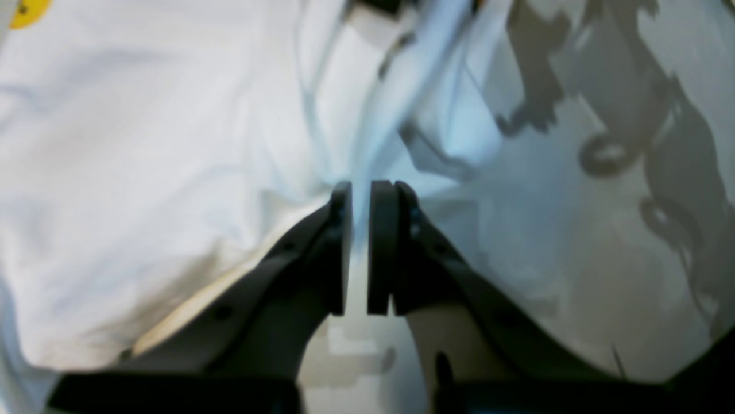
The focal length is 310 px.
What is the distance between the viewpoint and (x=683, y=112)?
19.1 cm

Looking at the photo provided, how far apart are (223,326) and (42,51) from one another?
0.181 meters

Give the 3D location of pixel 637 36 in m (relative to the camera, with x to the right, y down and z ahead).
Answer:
(0.161, -0.106, 0.187)

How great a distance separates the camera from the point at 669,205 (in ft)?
0.617

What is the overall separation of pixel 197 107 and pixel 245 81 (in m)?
0.028

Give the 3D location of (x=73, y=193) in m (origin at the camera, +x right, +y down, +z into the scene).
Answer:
(-0.151, -0.008, 0.155)

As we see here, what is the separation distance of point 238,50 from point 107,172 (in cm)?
9.1

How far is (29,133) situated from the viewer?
0.148 meters

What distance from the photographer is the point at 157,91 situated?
0.521ft

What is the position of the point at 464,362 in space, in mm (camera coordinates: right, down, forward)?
(19, 32, 65)

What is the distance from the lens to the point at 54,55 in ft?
0.473

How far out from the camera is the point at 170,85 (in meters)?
0.159

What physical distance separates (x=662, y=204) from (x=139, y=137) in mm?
300

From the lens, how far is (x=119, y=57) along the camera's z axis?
0.151m

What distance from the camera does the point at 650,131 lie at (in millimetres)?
187

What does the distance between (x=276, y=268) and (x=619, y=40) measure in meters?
0.236

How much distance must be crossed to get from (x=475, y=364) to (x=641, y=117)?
8.23 inches

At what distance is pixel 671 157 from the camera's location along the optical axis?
188mm
